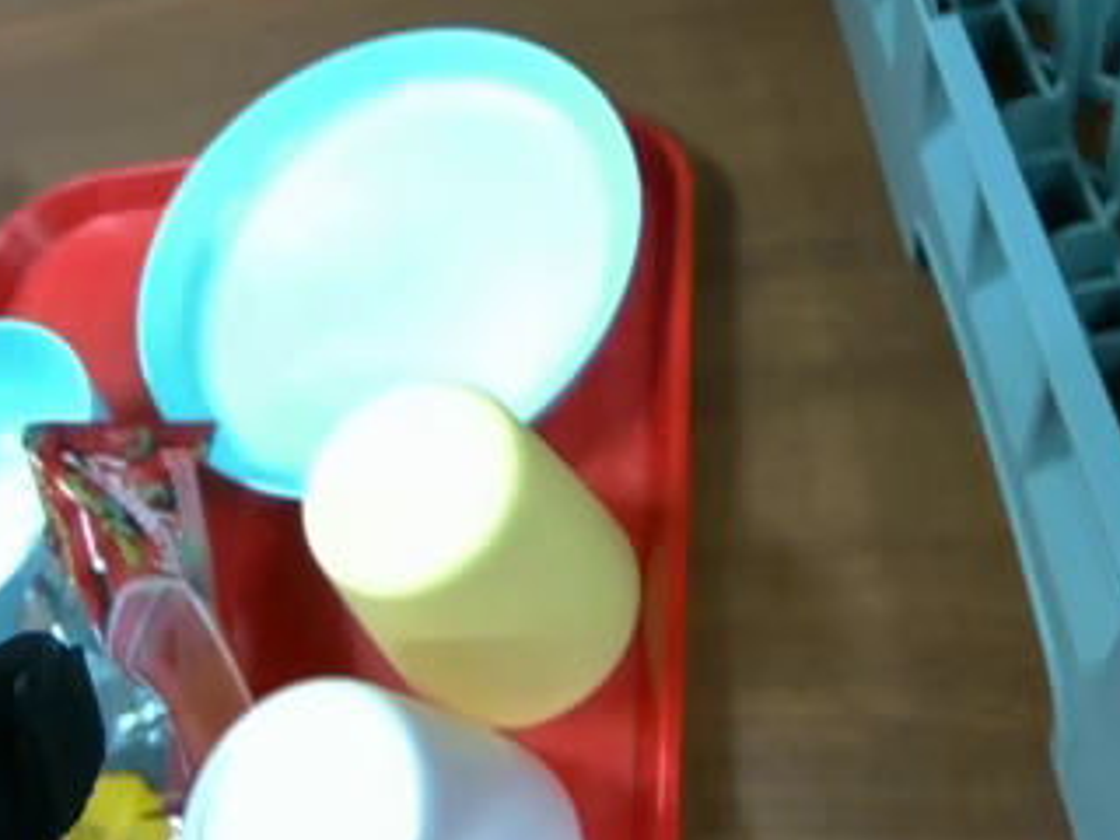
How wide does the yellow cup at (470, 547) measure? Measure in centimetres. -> 6.0 centimetres.
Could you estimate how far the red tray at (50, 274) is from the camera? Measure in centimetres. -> 46.2 centimetres.
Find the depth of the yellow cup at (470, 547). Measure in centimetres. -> 25.2 centimetres.
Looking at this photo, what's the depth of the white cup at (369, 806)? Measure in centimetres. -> 22.3 centimetres.
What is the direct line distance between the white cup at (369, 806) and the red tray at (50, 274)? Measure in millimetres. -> 319 millimetres.
